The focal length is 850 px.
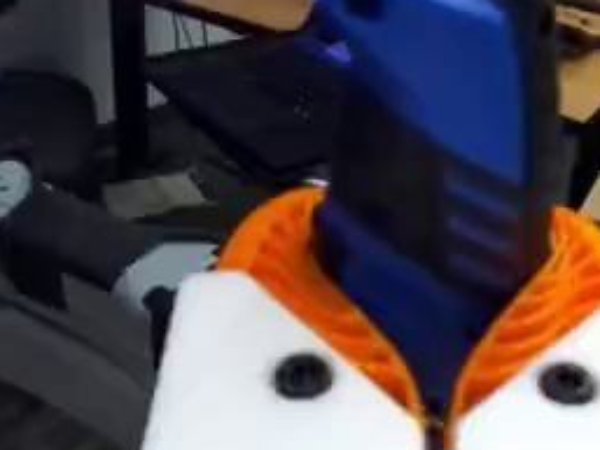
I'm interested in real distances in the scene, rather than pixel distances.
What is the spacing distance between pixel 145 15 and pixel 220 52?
1.26 meters

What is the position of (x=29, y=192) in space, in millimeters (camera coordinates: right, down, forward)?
(-140, -18, 473)

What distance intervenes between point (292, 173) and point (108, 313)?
442mm

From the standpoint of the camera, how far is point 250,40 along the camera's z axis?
1.12 m

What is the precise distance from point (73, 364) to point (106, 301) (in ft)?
0.19

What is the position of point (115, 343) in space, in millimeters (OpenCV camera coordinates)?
(-85, 55, 427)

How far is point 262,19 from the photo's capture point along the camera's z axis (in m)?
1.51

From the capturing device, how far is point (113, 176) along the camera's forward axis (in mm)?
2333

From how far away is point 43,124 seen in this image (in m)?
1.67

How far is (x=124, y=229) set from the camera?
44.7cm

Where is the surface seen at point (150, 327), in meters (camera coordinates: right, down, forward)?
(-0.065, 0.045, 0.399)

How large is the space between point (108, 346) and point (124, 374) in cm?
1.6

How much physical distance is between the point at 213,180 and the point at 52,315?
5.743 feet

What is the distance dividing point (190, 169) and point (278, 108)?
1.33 meters

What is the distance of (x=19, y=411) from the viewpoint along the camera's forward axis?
170.4cm

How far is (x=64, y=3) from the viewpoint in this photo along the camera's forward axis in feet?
7.08

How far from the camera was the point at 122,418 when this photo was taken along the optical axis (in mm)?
444

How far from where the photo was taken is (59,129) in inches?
65.24
